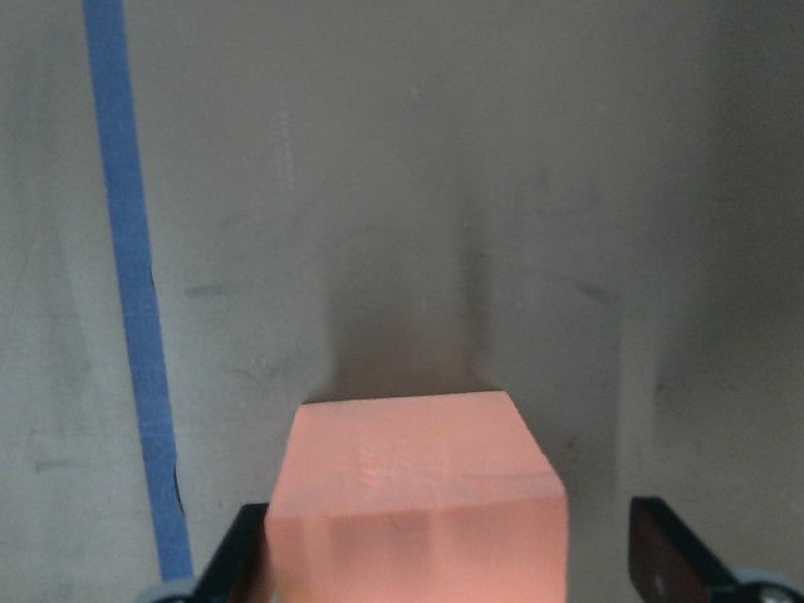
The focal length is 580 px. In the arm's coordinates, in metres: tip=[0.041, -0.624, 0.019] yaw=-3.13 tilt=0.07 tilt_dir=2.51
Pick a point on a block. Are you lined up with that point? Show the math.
Block: at (421, 503)
Spot straight below the gripper: (439, 478)
Gap right in the picture ≈ -0.010 m
Gap up in the picture ≈ 0.024 m, after correcting for the viewing angle (in raw pixels, the point is below the landing spot)
Picture right, in the arm's axes = (cos(yaw), sin(yaw)) = (cos(-3.13), sin(-3.13)) = (-1.000, -0.012)
Picture up, in the arm's axes = (-sin(yaw), cos(yaw)) = (0.012, -1.000)
Move = gap right × picture right + gap up × picture up = -0.010 × (-1.000, -0.012) + 0.024 × (0.012, -1.000) = (0.010, -0.024) m
Target = tip + move = (0.041, -0.624) + (0.010, -0.024) = (0.051, -0.648) m
Distance to move = √(0.010² + (-0.024)²) = 0.026 m
Lined up (within 0.02 m)? 0.026 ≥ 0.02, so no
